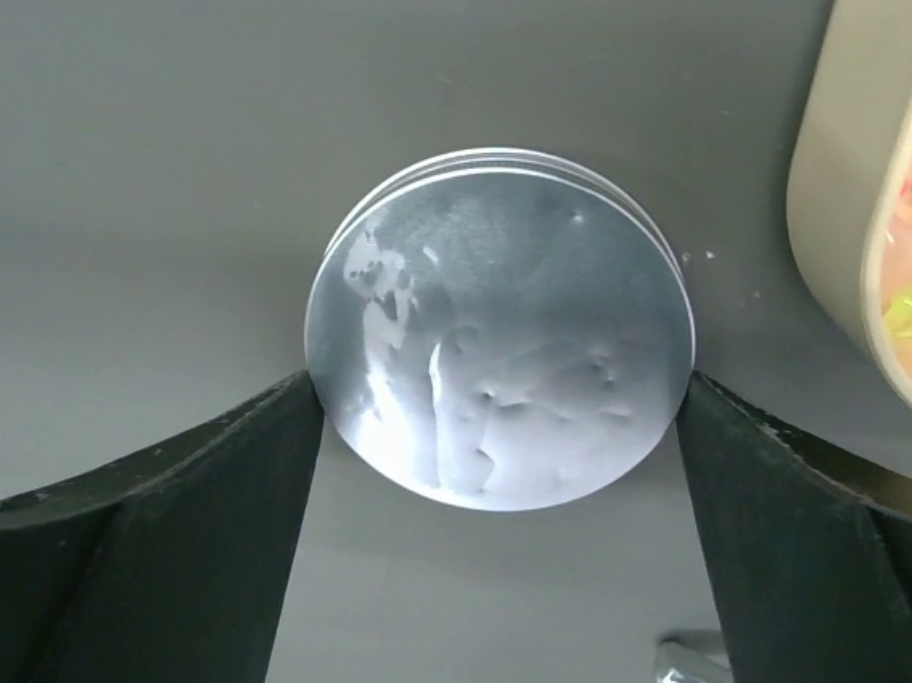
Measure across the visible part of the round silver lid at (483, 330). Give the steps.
True size ≈ 7.9 cm
Opposite edges: (306, 330), (692, 330)
Size in the image = 692 - 306 = 386 px
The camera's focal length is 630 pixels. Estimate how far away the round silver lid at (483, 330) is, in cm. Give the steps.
Distance = focal length · true size / size in the image = 630 · 7.9 / 386 = 12.9 cm
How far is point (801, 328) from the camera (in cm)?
14.2
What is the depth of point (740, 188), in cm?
12.9
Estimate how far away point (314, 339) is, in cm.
12.8
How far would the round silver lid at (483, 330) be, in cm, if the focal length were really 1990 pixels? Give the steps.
Distance = focal length · true size / size in the image = 1990 · 7.9 / 386 = 40.7 cm
